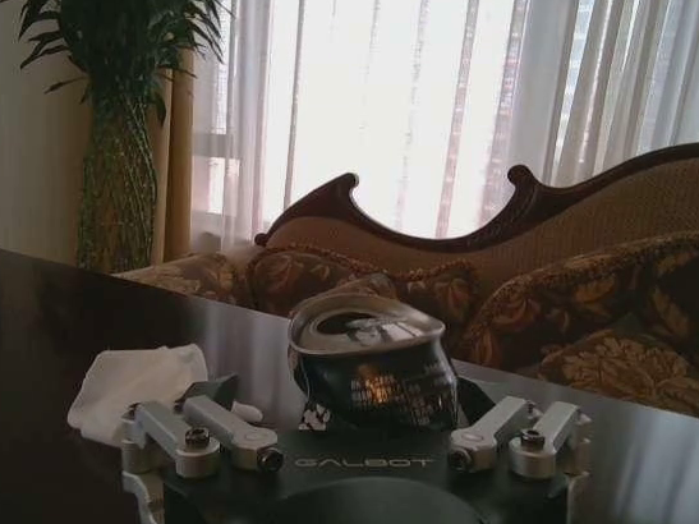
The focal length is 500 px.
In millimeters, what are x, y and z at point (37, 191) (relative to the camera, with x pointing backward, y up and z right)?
(-2435, 360, -1577)

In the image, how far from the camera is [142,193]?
6.491 ft

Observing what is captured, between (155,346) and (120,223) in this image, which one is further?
(120,223)

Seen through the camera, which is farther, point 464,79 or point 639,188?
point 464,79

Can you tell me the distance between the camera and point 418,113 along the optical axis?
7.086ft

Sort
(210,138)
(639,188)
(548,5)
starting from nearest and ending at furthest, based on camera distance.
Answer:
(639,188) < (548,5) < (210,138)

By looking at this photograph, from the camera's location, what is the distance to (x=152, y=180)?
6.516 ft

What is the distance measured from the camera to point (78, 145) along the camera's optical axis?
101.86 inches

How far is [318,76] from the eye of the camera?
2.299 m

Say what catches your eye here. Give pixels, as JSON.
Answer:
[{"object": "crushed dark can", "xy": [369, 362]}]

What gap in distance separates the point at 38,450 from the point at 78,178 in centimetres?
276.4

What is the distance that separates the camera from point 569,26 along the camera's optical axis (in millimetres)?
1923

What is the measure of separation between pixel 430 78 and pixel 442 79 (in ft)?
0.179

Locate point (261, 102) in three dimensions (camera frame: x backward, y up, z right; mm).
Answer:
(-2446, 782, -435)

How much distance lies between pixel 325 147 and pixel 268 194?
383 millimetres

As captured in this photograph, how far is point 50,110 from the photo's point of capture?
2424 millimetres

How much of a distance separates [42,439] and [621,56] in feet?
7.138

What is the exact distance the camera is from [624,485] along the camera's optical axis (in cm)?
25.4
